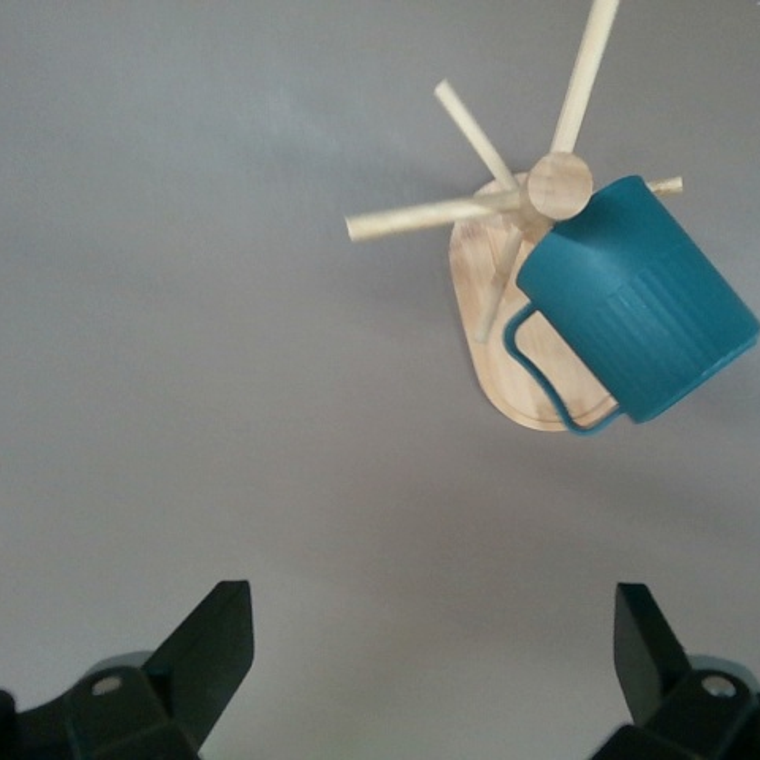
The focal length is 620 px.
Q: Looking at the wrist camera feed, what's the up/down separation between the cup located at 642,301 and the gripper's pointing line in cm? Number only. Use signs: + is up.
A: 9.0
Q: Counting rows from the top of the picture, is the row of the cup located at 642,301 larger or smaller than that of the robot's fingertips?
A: smaller
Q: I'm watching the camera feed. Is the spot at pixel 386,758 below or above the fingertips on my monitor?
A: below
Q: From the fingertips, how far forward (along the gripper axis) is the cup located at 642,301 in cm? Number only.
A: 11.4
